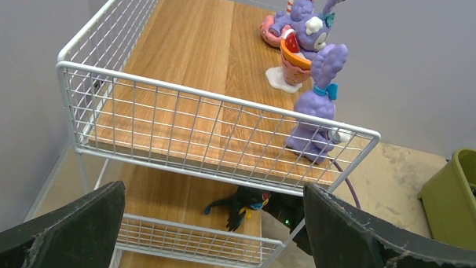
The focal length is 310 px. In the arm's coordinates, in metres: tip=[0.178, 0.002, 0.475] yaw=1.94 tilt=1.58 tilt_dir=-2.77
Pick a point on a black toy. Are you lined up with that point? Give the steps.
Black toy: at (246, 200)
Going straight down, the gripper lands at: (194, 238)
Error right in the picture ≈ 0.075 m
Error up in the picture ≈ 0.111 m
Picture right, in the arm's axes = (cos(yaw), sin(yaw)) = (cos(1.94), sin(1.94)) = (-0.361, 0.933)
Picture up, in the arm's axes = (-sin(yaw), cos(yaw)) = (-0.933, -0.361)
Move = error right · picture right + error up · picture up = 0.075 · (-0.361, 0.933) + 0.111 · (-0.933, -0.361) = (-0.131, 0.030) m
Goal = tip + move = (0.178, 0.002) + (-0.131, 0.030) = (0.047, 0.032) m
Distance to move = √((-0.131)² + 0.030²) = 0.134 m
Lined up (within 0.02 m)? 0.134 ≥ 0.02, so no
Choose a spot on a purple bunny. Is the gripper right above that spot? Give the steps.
Purple bunny: at (302, 7)
Going straight down, the gripper lands at: (194, 238)
Error right in the picture ≈ 0.096 m
Error up in the picture ≈ 0.258 m
Picture right, in the arm's axes = (cos(yaw), sin(yaw)) = (cos(1.94), sin(1.94)) = (-0.361, 0.933)
Picture up, in the arm's axes = (-sin(yaw), cos(yaw)) = (-0.933, -0.361)
Move = error right · picture right + error up · picture up = 0.096 · (-0.361, 0.933) + 0.258 · (-0.933, -0.361) = (-0.275, -0.004) m
Goal = tip + move = (0.178, 0.002) + (-0.275, -0.004) = (-0.097, -0.002) m
Distance to move = √((-0.275)² + (-0.004)²) = 0.275 m
Lined up (within 0.02 m)? 0.275 ≥ 0.02, so no
